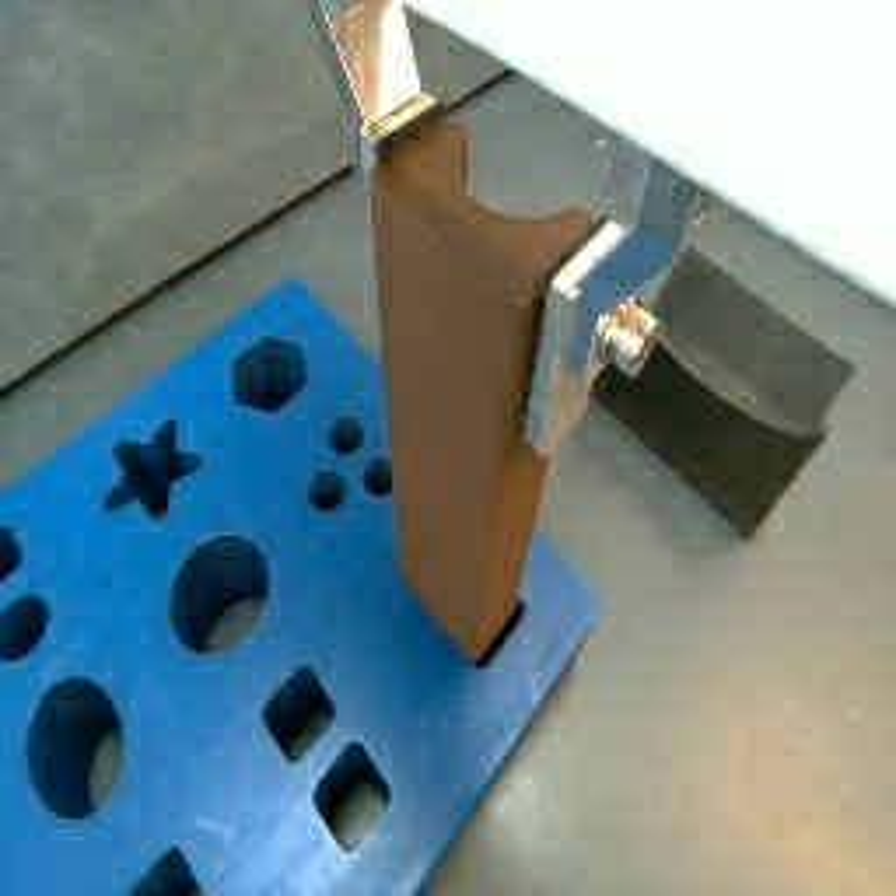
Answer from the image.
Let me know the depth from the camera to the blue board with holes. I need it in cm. 22.2 cm.
